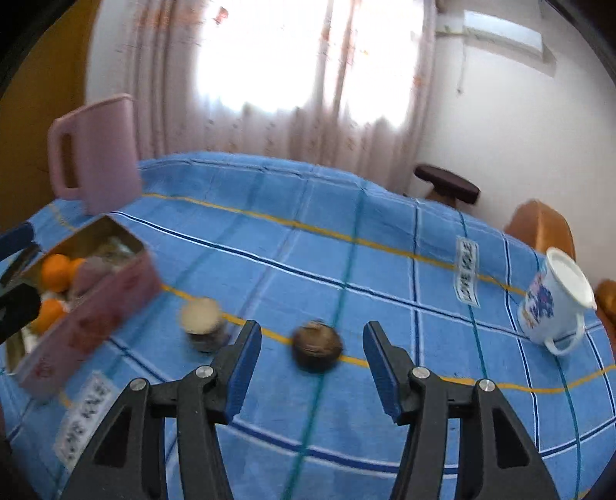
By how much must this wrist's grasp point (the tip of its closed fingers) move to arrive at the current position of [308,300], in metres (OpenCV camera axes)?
(-0.003, -0.004, 0.085)

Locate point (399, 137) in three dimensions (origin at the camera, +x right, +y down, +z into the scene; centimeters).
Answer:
(76.2, -109.7, 172.1)

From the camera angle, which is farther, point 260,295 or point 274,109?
point 274,109

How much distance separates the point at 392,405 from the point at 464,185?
203.3cm

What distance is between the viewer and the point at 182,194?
347 mm

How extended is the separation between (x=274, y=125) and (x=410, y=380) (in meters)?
1.265

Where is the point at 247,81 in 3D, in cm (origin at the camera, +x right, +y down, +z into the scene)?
(-29.9, -87.3, 84.3)

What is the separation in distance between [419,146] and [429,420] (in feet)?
8.416

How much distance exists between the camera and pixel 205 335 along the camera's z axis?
5.78 inches

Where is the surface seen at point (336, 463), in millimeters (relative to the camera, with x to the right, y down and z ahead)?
(16, 123, 107)

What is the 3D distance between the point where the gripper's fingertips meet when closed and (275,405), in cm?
6.3

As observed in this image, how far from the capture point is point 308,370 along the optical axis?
0.161 metres

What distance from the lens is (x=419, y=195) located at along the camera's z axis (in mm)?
2149

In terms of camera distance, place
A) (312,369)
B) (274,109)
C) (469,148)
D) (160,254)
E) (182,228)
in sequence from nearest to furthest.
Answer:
(312,369) → (160,254) → (182,228) → (274,109) → (469,148)

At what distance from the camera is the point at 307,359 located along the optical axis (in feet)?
0.518

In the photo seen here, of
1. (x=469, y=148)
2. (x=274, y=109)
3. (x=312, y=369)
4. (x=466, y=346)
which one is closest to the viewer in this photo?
(x=312, y=369)

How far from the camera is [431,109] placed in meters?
1.739

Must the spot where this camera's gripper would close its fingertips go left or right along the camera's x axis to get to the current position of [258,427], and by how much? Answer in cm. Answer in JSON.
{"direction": "left", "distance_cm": 3.4}

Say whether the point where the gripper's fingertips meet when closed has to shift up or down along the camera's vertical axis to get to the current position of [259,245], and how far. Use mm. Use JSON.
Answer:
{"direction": "up", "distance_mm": 58}

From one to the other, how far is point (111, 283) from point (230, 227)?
17.6cm

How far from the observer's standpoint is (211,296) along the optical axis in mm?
203

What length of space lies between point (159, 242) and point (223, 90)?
0.924 m

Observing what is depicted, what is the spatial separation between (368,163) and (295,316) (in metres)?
1.850

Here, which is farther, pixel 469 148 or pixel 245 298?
pixel 469 148

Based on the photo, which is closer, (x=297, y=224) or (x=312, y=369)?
(x=312, y=369)

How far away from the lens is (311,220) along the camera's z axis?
304mm

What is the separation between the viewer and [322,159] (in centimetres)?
133.6
